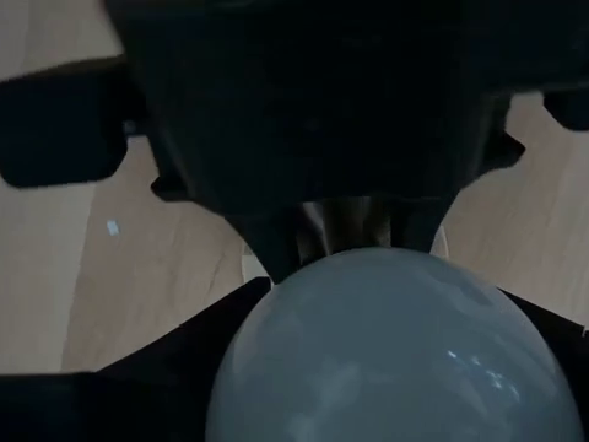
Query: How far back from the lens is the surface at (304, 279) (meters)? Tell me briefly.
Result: The surface at (304, 279) sits about 0.072 m away.
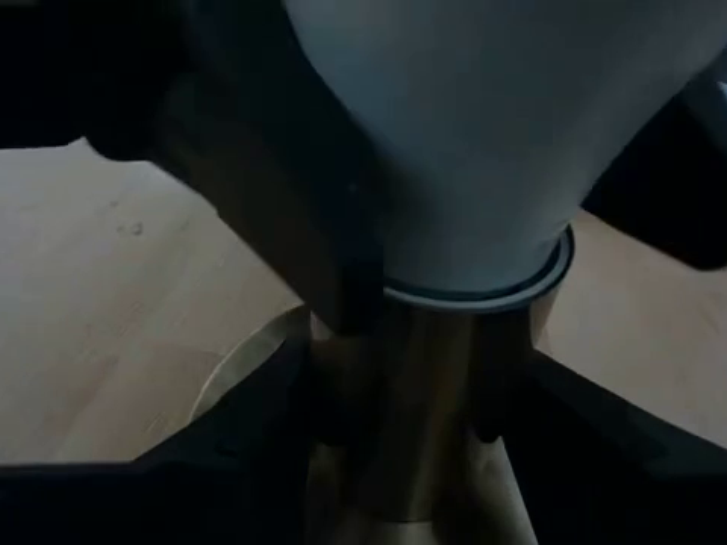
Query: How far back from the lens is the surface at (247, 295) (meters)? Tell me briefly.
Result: The surface at (247, 295) sits about 0.175 m away.
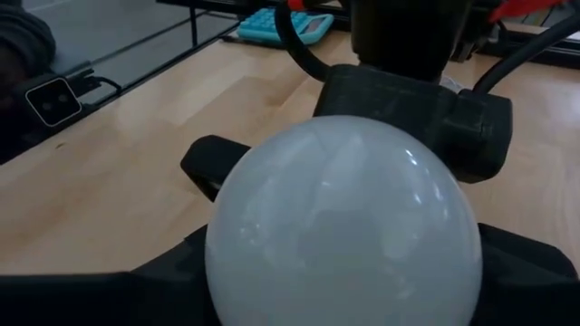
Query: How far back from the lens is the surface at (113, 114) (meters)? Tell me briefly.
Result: The surface at (113, 114) sits about 0.365 m away.
